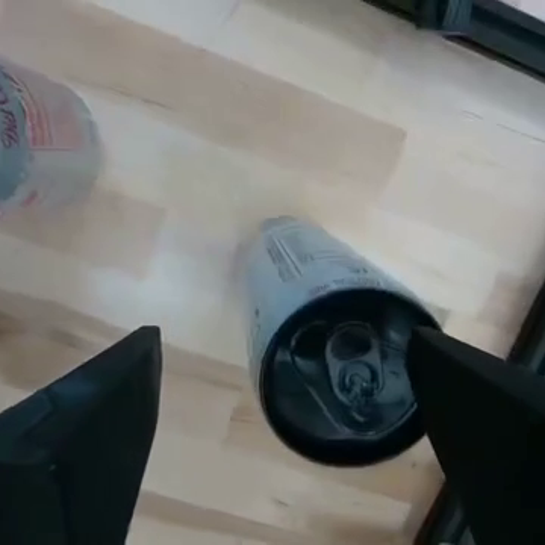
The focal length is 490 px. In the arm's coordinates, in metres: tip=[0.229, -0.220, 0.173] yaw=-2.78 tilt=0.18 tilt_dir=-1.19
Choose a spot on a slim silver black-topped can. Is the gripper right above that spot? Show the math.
Slim silver black-topped can: pixel (338, 371)
Going straight down, the gripper lands at: (291, 321)
Error right in the picture ~ 0.014 m
Error up in the picture ~ -0.015 m
Picture right, in the arm's axes = (cos(yaw), sin(yaw)) = (cos(-2.78), sin(-2.78)) = (-0.935, -0.354)
Picture up, in the arm's axes = (-sin(yaw), cos(yaw)) = (0.354, -0.935)
Move = error right * picture right + error up * picture up = 0.014 * (-0.935, -0.354) + (-0.015) * (0.354, -0.935) = (-0.018, 0.009) m
New position = tip + move = (0.229, -0.220) + (-0.018, 0.009) = (0.211, -0.211) m
Length of the move = sqrt((-0.018)**2 + 0.009**2) = 0.02012 m
Lined up (within 0.02 m)? 0.02012 >= 0.02, so no
